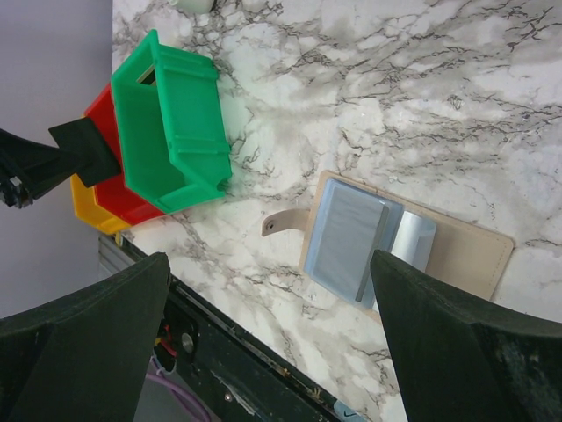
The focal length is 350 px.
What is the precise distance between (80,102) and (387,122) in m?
0.617

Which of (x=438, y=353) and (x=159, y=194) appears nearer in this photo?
(x=438, y=353)

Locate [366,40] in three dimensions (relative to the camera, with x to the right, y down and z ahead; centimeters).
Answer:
(6.7, -13.8, 27.4)

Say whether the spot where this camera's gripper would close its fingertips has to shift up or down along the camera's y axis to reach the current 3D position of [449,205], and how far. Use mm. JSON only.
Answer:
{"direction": "up", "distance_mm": 25}

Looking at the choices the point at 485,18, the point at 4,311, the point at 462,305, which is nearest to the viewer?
the point at 462,305

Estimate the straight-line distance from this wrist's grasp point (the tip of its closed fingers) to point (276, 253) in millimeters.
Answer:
221

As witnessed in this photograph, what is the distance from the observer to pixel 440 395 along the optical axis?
0.083 m

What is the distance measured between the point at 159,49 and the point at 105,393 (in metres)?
0.346

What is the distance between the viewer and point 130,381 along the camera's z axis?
0.355 feet

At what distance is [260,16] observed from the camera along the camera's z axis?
0.352 m

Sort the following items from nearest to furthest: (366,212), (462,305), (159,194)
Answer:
(462,305) → (366,212) → (159,194)

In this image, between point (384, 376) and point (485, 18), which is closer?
point (485, 18)

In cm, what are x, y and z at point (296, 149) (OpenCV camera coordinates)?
(1.3, -6.1, 33.6)

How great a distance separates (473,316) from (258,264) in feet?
1.067

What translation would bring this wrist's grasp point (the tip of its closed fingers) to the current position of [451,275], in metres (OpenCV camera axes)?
(0.126, 0.025, 0.094)

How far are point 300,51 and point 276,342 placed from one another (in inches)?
11.89

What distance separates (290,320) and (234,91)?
10.26 inches

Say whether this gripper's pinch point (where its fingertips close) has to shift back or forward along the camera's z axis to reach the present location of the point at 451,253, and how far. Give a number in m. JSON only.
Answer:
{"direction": "forward", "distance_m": 0.093}

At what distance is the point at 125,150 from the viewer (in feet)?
1.388

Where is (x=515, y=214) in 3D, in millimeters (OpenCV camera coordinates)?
(146, 1, 215)

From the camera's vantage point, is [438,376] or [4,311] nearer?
[438,376]

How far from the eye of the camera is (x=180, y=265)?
51.4cm

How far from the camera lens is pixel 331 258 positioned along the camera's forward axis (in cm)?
30.5

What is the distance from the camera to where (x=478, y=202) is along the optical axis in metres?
0.229

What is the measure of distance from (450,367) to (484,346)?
0.016 metres

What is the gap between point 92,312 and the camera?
0.087 metres

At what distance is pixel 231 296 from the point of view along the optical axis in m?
0.432
